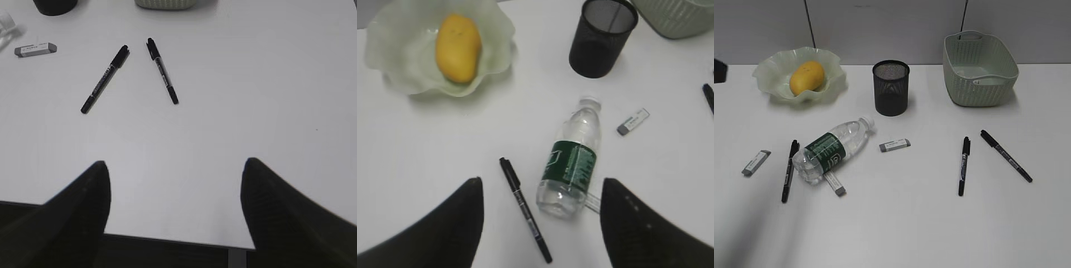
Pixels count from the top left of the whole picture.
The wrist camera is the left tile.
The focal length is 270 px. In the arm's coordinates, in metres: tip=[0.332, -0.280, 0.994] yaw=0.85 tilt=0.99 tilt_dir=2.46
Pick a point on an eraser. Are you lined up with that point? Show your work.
Eraser: pixel (36, 50)
Spot straight below the gripper: (187, 249)
Error right in the image ≈ -0.234 m
Error up in the image ≈ 0.299 m
Image right, in the arm's axes = (cos(yaw), sin(yaw)) = (cos(0.85), sin(0.85)) = (0.660, 0.751)
Image up, in the arm's axes = (-sin(yaw), cos(yaw)) = (-0.751, 0.660)
Move = error right * image right + error up * image up = -0.234 * (0.660, 0.751) + 0.299 * (-0.751, 0.660) = (-0.379, 0.022) m
Goal = tip + move = (0.332, -0.280) + (-0.379, 0.022) = (-0.047, -0.258) m
Length of the move = sqrt((-0.379)^2 + 0.022^2) = 0.380 m
Lined up (within 0.02 m)? 0.380 >= 0.02, so no
